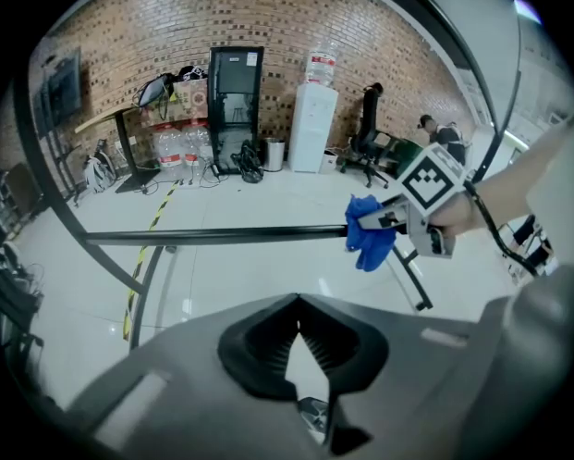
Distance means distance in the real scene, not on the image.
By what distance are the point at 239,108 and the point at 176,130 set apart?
1.686 ft

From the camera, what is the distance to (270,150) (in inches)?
43.37

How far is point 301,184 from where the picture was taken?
43.63 inches

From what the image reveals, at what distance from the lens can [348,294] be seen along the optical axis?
20.51 inches

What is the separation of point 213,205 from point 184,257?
37.4 cm

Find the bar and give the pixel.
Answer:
(221, 236)

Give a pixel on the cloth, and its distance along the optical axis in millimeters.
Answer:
[367, 232], 248 millimeters

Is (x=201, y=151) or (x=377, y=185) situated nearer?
(x=201, y=151)

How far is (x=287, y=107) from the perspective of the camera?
108.7cm

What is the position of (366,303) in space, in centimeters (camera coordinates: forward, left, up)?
(50.1, -33.2, -31.0)

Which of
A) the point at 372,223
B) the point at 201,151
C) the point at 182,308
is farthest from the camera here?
the point at 201,151

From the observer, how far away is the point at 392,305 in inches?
19.33

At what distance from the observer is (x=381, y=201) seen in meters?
1.130

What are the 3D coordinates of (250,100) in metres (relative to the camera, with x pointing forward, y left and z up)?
(0.735, 0.256, 0.885)

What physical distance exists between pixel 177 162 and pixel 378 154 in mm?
1753

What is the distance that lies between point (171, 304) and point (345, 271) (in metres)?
0.727

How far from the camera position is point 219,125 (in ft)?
2.628

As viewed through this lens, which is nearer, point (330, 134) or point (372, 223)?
point (372, 223)

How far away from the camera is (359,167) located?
158.3cm
